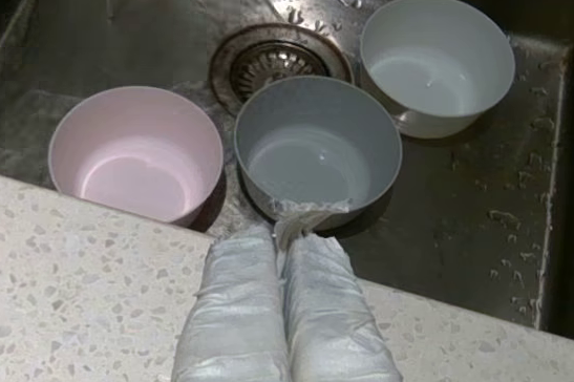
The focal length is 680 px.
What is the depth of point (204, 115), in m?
0.492
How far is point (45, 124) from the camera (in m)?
0.529
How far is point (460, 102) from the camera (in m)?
0.537
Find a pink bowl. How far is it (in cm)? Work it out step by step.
Pixel: (135, 154)
Edges: (56, 126), (221, 171)
Apparent size = √((221 - 56)² + (171 - 126)²) = 171 px
Real size ≈ 12.6 cm
Depth = focal length × real size / apparent size = 680 × 12.6 / 171 = 50.1 cm
